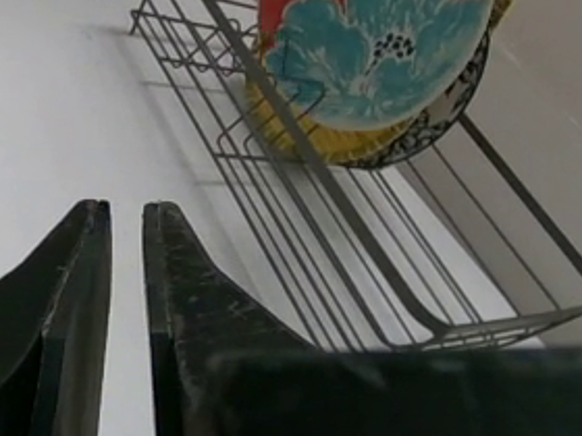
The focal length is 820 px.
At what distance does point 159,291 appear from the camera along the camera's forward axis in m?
0.099

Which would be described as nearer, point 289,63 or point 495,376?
point 495,376

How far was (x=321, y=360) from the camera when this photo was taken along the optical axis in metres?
0.036

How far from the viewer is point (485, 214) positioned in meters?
0.878

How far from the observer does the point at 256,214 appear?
0.643 m

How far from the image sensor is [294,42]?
0.675 meters

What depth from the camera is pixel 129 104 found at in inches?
24.81

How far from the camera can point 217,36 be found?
80.3cm

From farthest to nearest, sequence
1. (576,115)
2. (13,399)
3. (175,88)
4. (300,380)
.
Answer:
(576,115) > (175,88) > (13,399) > (300,380)

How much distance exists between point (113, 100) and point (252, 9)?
333 mm

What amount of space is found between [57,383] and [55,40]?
0.584 meters

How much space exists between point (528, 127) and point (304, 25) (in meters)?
0.295

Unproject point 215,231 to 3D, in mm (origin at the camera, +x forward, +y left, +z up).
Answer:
(597, 56, -9)

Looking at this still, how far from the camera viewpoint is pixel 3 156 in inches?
19.94

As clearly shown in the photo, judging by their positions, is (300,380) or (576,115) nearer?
(300,380)

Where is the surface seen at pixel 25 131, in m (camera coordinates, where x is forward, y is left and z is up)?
(0.534, 0.180, 0.058)

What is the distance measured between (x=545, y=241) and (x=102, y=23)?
48.4 centimetres

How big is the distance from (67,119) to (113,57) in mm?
111

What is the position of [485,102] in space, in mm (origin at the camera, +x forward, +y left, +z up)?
(868, -196, 120)

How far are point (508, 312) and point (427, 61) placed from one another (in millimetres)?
305

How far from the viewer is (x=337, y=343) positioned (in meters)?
0.605

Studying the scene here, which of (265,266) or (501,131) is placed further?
(501,131)

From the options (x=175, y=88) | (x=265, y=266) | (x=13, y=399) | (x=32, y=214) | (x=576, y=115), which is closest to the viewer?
(x=13, y=399)
